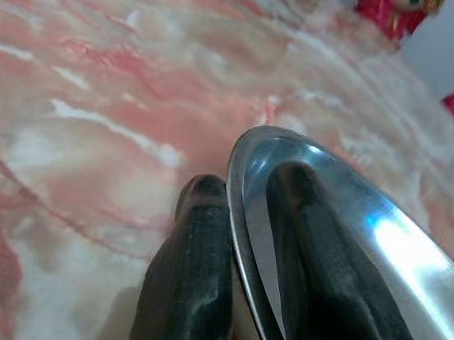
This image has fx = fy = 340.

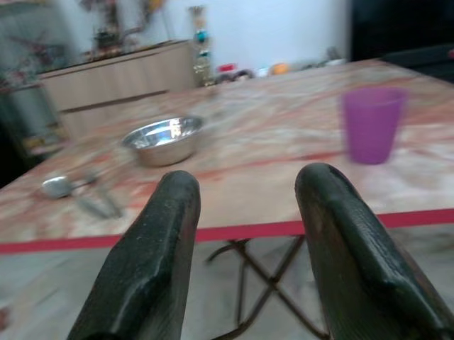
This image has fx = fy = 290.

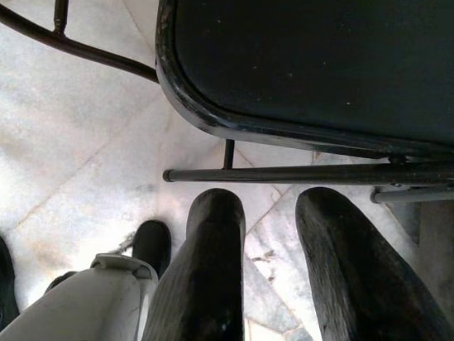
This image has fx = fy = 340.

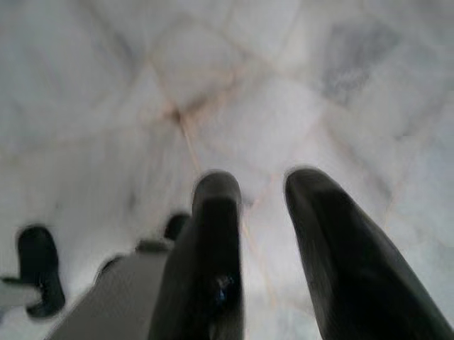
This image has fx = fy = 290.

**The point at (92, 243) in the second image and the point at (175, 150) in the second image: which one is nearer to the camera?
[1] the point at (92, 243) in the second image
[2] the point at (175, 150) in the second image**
1

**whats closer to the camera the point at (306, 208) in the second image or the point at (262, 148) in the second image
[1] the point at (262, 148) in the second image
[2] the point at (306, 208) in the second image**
2

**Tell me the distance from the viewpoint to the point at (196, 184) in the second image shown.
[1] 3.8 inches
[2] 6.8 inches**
1

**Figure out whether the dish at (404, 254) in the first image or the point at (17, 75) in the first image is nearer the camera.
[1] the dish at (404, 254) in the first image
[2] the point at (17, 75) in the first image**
2

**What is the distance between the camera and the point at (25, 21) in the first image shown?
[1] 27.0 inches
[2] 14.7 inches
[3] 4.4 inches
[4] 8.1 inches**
4

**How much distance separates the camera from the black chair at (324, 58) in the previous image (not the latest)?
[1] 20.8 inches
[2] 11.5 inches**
2

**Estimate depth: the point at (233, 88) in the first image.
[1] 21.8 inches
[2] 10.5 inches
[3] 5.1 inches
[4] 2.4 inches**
2

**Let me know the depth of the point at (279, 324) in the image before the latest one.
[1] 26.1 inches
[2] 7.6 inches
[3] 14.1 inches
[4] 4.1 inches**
1

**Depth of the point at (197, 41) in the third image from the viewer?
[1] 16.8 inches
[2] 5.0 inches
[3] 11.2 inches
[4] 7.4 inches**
3

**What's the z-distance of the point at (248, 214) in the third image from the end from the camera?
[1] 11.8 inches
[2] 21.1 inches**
1

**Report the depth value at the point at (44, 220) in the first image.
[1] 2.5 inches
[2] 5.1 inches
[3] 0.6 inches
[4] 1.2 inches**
2

